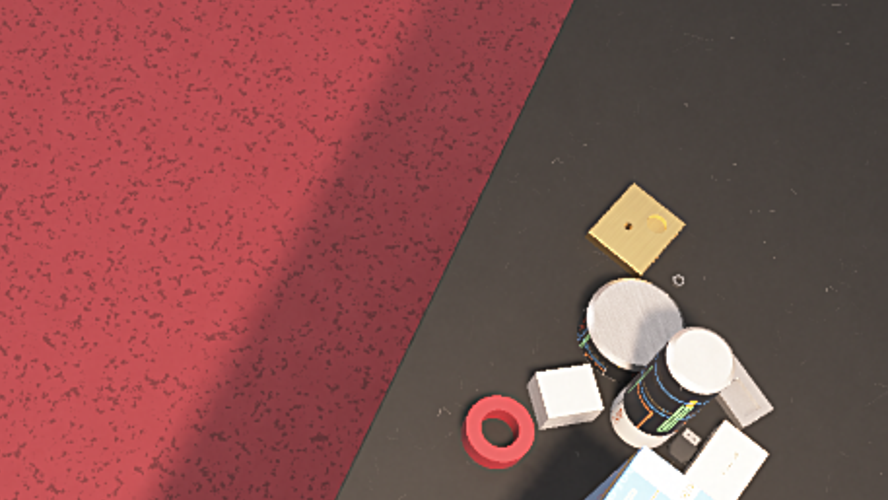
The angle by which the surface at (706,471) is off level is 1°.
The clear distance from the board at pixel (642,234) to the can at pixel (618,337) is 1.7 cm.
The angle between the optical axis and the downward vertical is 30°.
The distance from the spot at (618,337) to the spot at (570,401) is 7.0 cm.
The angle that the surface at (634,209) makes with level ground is 0°.
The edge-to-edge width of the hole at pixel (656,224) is 1.9 cm.
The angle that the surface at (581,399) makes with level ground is 1°.
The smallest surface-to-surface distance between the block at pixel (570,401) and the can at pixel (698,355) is 1.4 cm.
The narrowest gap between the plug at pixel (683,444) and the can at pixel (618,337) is 5.0 cm.
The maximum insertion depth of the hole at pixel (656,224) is 0.5 cm.
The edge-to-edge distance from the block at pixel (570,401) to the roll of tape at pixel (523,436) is 1.1 cm.
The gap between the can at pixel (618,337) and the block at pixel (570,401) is 1.3 cm.
